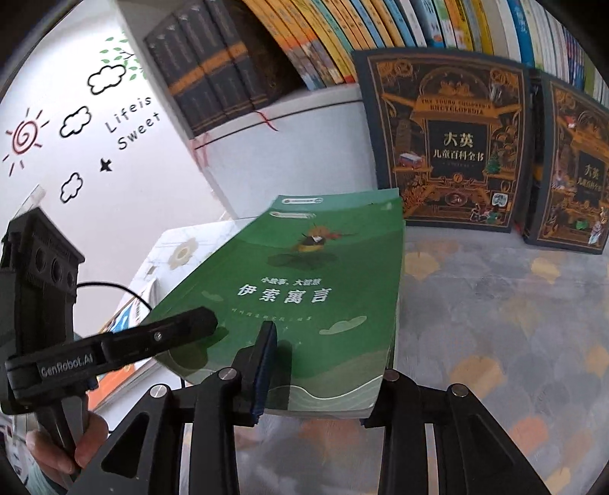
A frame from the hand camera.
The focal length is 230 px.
At what distance from the camera does point 264,439 appear?
A) 125 mm
B) 177 mm
Answer: B
Could you estimate how far point 492,315 is from the camera?
A) 183 mm
B) 375 mm
C) 43 mm
D) 89 mm
Answer: A
How far does point 464,168 lie from the point of view of this shot?
A) 144 mm
B) 205 mm
Answer: B
What's the as-the-crow-flies distance from point 466,279 to point 259,277?
A) 760 mm
B) 117 mm
C) 219 mm
D) 408 mm
Answer: C
